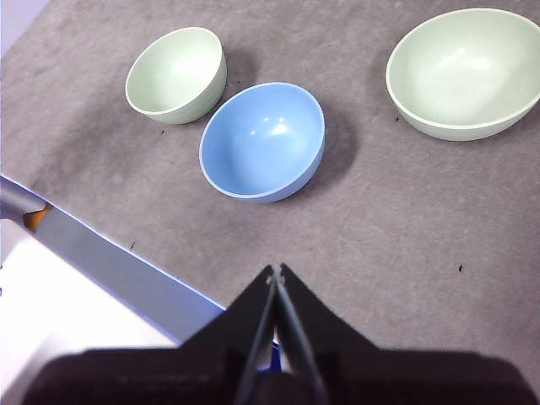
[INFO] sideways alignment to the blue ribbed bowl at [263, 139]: 1.4 cm left
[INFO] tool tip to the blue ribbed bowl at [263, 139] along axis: 32.2 cm
